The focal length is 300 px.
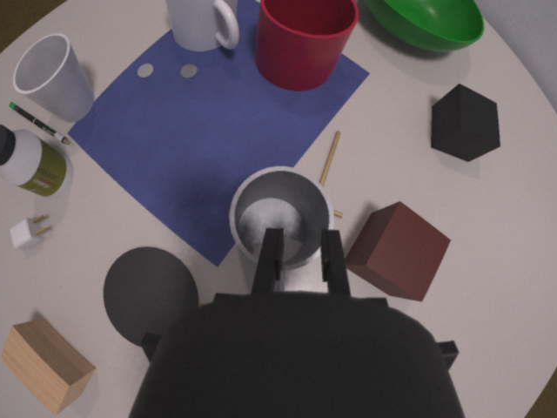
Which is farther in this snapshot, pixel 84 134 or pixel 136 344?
pixel 84 134

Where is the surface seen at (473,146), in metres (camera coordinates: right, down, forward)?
(0.210, -0.069, 0.276)

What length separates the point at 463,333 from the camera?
0.275 meters

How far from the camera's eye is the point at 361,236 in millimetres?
270

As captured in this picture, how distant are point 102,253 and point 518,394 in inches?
21.20

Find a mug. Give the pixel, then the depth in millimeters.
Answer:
[285, 209], 274 millimeters

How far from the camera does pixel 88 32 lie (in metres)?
0.290

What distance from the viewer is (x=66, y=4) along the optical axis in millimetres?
295

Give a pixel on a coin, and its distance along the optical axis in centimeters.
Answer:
(189, 70), 29.0 centimeters

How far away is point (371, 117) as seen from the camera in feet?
1.004

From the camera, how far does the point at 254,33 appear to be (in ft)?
1.016

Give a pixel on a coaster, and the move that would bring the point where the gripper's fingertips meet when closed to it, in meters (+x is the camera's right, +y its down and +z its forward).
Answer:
(148, 293), offset (-0.130, 0.059, 0.091)

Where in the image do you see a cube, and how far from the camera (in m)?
[398, 252], 0.220 m

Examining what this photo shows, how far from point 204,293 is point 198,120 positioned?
0.164 m

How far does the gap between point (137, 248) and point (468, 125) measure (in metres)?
0.340

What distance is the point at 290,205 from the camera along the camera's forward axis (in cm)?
27.5

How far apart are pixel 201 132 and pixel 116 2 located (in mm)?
253

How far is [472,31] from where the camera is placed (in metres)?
0.300

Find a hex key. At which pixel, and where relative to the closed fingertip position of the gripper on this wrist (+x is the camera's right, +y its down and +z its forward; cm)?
[328, 165], offset (3.5, -5.8, 13.0)

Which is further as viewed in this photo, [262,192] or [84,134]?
[84,134]

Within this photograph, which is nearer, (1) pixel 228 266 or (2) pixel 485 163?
(1) pixel 228 266

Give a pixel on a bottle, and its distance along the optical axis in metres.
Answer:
[28,161], 0.187 metres

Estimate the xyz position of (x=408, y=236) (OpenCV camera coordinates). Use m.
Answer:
(0.103, 0.022, 0.224)
